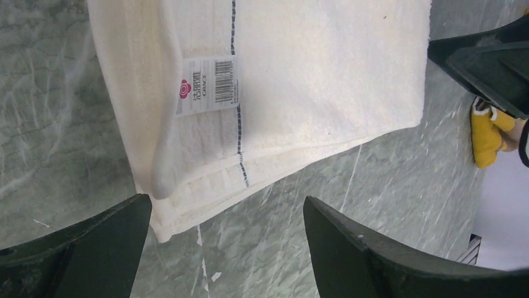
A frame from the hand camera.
how far is the printed label at column 209, row 83 in front of gripper along the direction its pointing
Report lengths in mm. Roughly is fine. Digits only.
Answer:
62
Along the gripper's pointing direction, would the off-white towel at column 330, row 54 lie beyond a 200mm advance? True or false?
Answer:
False.
Are you pointing at the printed label at column 209, row 83 closely enough that the miss is under 50mm? True or false?
Answer:
True.
For alignment with the off-white towel at column 330, row 54, would you move the gripper left or right?
Answer:
right
